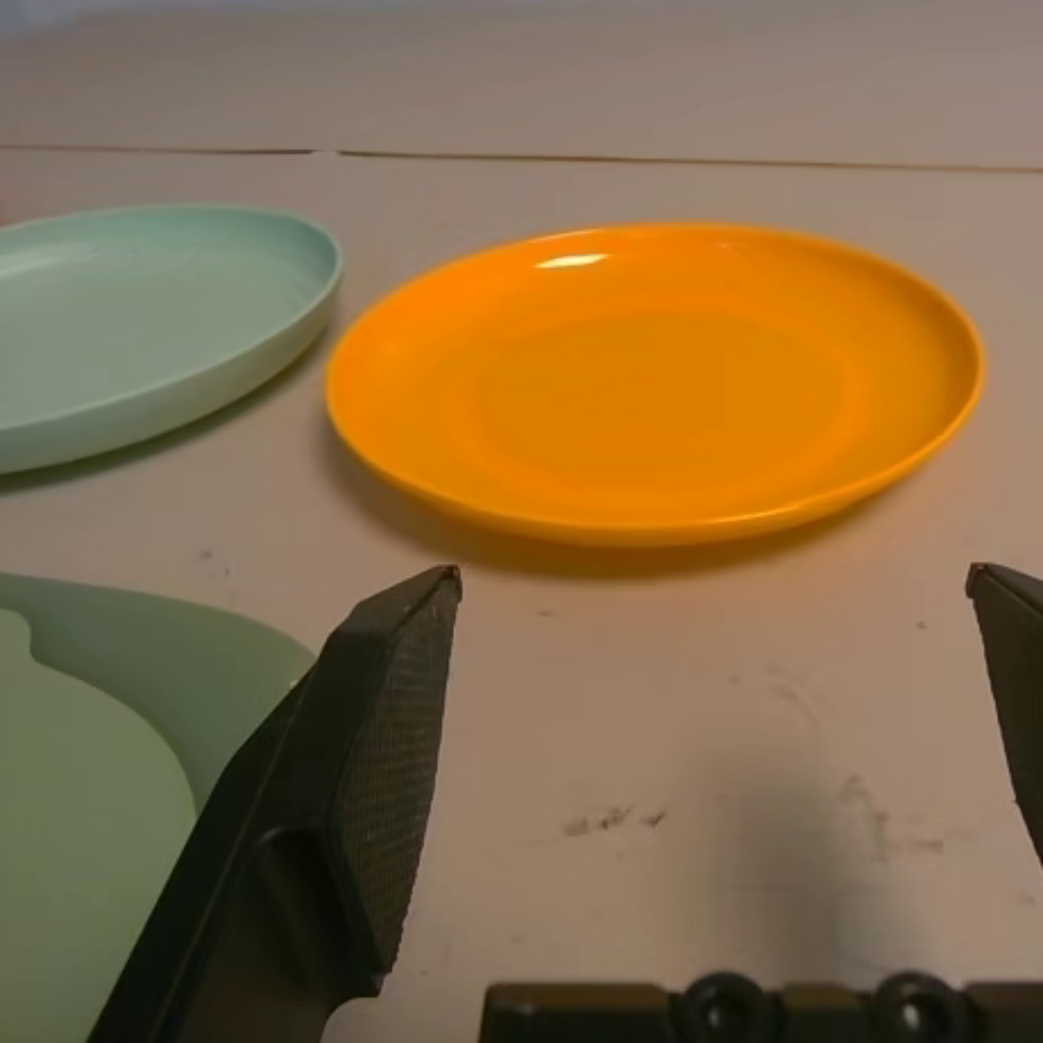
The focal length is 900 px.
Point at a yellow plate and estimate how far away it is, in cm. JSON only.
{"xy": [645, 384], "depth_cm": 28.1}
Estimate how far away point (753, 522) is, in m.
0.214
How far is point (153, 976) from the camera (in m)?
0.066
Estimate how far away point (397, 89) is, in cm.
58.7
